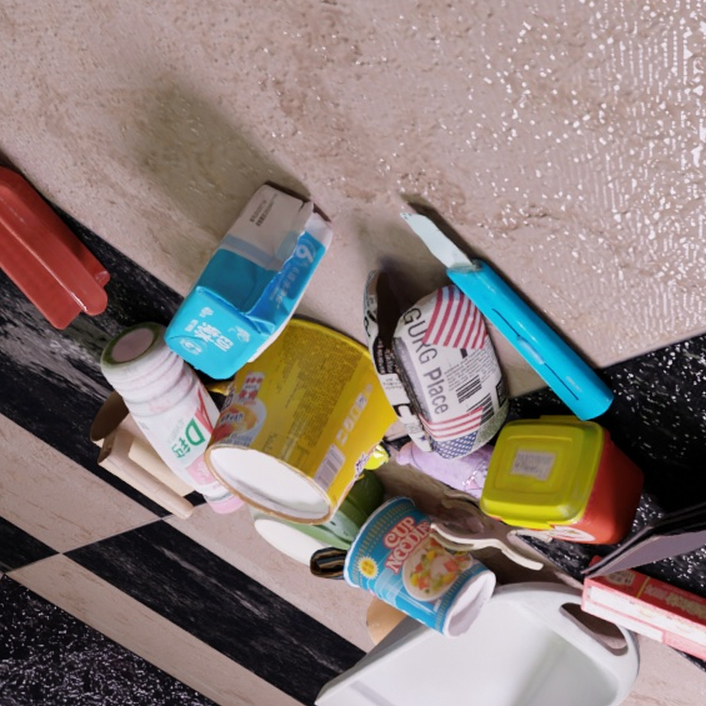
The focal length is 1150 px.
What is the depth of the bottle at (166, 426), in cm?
102.8
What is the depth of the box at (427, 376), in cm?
76.0
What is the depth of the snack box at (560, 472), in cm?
79.2
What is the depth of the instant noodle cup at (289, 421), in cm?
87.7
